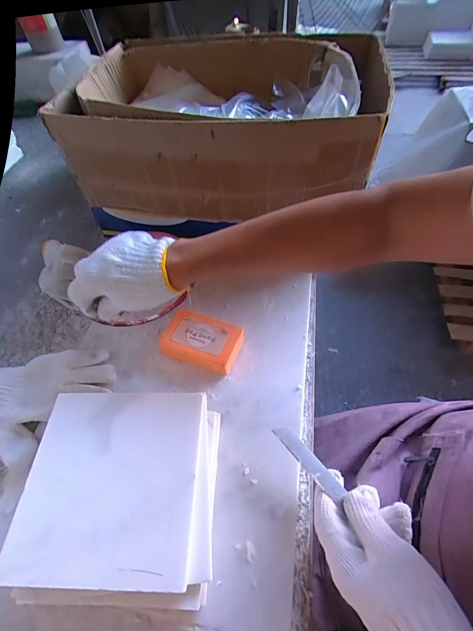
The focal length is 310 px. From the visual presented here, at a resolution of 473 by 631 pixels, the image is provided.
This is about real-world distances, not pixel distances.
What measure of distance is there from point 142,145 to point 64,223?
311 mm

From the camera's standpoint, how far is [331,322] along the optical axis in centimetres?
125.5

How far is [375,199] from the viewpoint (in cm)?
25.7

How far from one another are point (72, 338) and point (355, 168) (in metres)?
0.43

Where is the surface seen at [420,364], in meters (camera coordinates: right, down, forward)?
(0.679, 0.180, 1.140)

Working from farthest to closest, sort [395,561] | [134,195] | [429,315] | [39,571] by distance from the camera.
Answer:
[429,315], [134,195], [39,571], [395,561]

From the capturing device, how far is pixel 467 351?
1.10 meters

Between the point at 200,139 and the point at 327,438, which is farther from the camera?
the point at 327,438

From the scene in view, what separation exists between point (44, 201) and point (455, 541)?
818 mm

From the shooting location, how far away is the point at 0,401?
1.237ft

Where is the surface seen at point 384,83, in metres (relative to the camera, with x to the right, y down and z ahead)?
(0.200, -0.314, 0.417)

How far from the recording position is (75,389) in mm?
369

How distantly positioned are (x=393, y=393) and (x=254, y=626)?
1.00 metres

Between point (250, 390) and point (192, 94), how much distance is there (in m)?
0.48

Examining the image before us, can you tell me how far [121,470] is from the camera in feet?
0.91

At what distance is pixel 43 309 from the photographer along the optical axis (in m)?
0.47

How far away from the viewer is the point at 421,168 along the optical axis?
112.6 cm

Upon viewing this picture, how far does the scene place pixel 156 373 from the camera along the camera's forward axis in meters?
0.39

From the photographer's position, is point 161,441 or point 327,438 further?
point 327,438

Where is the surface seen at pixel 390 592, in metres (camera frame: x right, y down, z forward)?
(0.104, 0.187, 0.208)

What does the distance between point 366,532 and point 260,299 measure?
0.29 metres

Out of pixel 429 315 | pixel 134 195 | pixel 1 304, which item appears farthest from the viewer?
pixel 429 315

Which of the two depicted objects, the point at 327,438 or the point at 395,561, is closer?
the point at 395,561
